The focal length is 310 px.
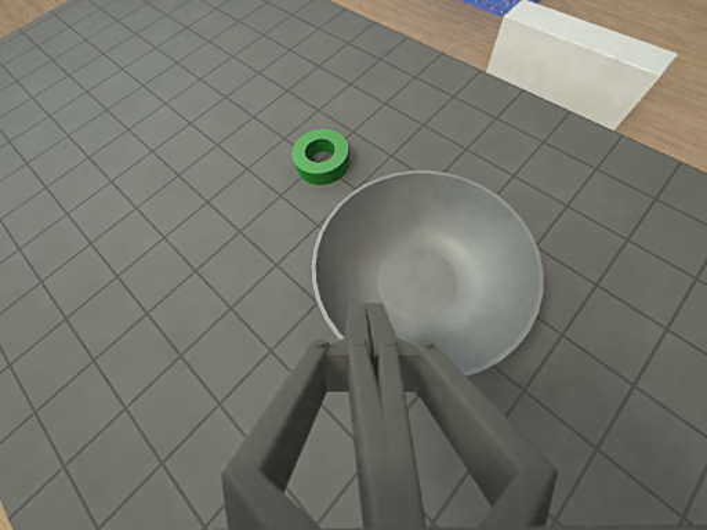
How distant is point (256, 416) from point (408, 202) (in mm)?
219

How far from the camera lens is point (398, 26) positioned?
63.52 inches

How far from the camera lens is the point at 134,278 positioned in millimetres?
306

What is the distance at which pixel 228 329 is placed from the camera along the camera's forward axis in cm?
27.8

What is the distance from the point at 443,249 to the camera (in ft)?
0.937

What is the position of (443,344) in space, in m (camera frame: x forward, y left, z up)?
(0.243, -0.070, -0.062)

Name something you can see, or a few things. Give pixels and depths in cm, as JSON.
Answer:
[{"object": "bowl", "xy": [432, 265], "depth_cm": 28.1}]

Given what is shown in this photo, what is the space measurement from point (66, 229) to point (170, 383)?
0.219 m

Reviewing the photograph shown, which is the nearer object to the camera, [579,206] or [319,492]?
[319,492]

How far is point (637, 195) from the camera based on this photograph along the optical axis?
296mm

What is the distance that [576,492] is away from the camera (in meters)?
0.212

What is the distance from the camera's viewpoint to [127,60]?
448mm

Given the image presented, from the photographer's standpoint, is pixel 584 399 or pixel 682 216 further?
pixel 682 216

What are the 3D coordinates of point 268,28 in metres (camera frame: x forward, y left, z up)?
(0.450, 0.122, 0.340)

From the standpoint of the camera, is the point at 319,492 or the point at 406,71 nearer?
the point at 319,492

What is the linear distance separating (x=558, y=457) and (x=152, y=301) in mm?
356

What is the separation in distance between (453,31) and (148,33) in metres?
1.587

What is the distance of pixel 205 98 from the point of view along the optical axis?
0.402m
